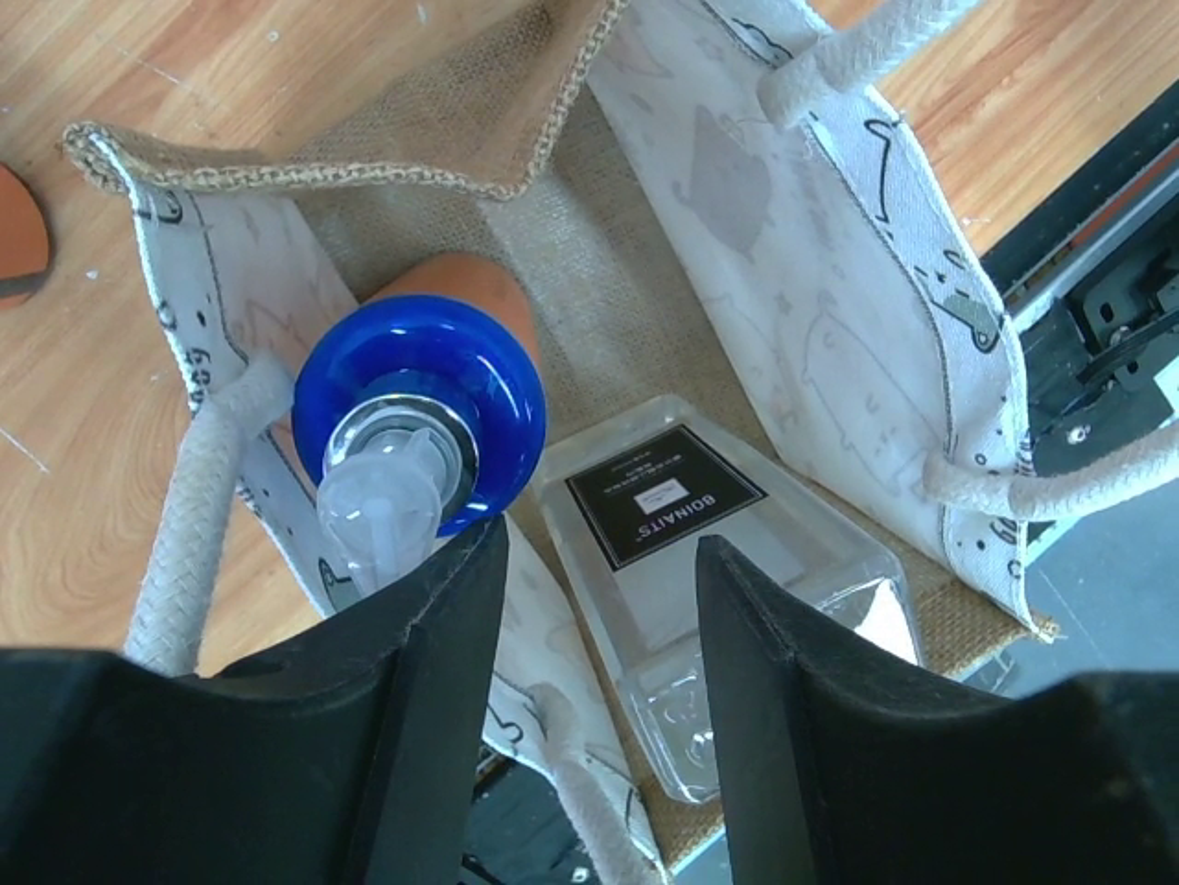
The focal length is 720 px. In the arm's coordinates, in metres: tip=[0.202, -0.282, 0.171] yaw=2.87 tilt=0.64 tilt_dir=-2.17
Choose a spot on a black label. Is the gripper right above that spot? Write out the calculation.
Black label: at (669, 487)
Going straight down, the gripper lands at: (514, 391)
Error right in the picture ≈ 0.043 m
Error up in the picture ≈ -0.019 m
Picture right, in the arm's axes = (cos(yaw), sin(yaw)) = (cos(2.87), sin(2.87)) = (-0.963, 0.268)
Picture up, in the arm's axes = (-sin(yaw), cos(yaw)) = (-0.268, -0.963)
Move = error right · picture right + error up · picture up = 0.043 · (-0.963, 0.268) + (-0.019) · (-0.268, -0.963) = (-0.036, 0.030) m
Goal = tip + move = (0.202, -0.282) + (-0.036, 0.030) = (0.166, -0.252) m
Length of the move = √((-0.036)² + 0.030²) = 0.047 m
Lined up (within 0.02 m)? 0.047 ≥ 0.02, so no
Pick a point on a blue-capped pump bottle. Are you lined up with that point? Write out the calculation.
Blue-capped pump bottle: at (419, 397)
Going straight down, the gripper lands at: (514, 391)
Error right in the picture ≈ -0.034 m
Error up in the picture ≈ 0.030 m
Picture right, in the arm's axes = (cos(yaw), sin(yaw)) = (cos(2.87), sin(2.87)) = (-0.963, 0.268)
Picture up, in the arm's axes = (-sin(yaw), cos(yaw)) = (-0.268, -0.963)
Move = error right · picture right + error up · picture up = -0.034 · (-0.963, 0.268) + 0.030 · (-0.268, -0.963) = (0.025, -0.038) m
Goal = tip + move = (0.202, -0.282) + (0.025, -0.038) = (0.227, -0.320) m
Length of the move = √(0.025² + (-0.038)²) = 0.045 m
Lined up (within 0.02 m)? 0.045 ≥ 0.02, so no
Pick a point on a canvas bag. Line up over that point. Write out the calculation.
Canvas bag: at (501, 96)
Going straight down, the gripper lands at: (514, 391)
Error right in the picture ≈ -0.005 m
Error up in the picture ≈ 0.108 m
Picture right, in the arm's axes = (cos(yaw), sin(yaw)) = (cos(2.87), sin(2.87)) = (-0.963, 0.268)
Picture up, in the arm's axes = (-sin(yaw), cos(yaw)) = (-0.268, -0.963)
Move = error right · picture right + error up · picture up = -0.005 · (-0.963, 0.268) + 0.108 · (-0.268, -0.963) = (-0.024, -0.105) m
Goal = tip + move = (0.202, -0.282) + (-0.024, -0.105) = (0.178, -0.387) m
Length of the move = √((-0.024)² + (-0.105)²) = 0.108 m
Lined up before the move (within 0.02 m)? 0.108 ≥ 0.02, so no
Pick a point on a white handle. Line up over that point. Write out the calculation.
White handle: at (850, 59)
Going straight down, the gripper lands at: (514, 391)
Error right in the picture ≈ 0.041 m
Error up in the picture ≈ 0.090 m
Picture right, in the arm's axes = (cos(yaw), sin(yaw)) = (cos(2.87), sin(2.87)) = (-0.963, 0.268)
Picture up, in the arm's axes = (-sin(yaw), cos(yaw)) = (-0.268, -0.963)
Move = error right · picture right + error up · picture up = 0.041 · (-0.963, 0.268) + 0.090 · (-0.268, -0.963) = (-0.064, -0.076) m
Goal = tip + move = (0.202, -0.282) + (-0.064, -0.076) = (0.138, -0.358) m
Length of the move = √((-0.064)² + (-0.076)²) = 0.099 m
Lined up before the move (within 0.02 m)? 0.099 ≥ 0.02, so no
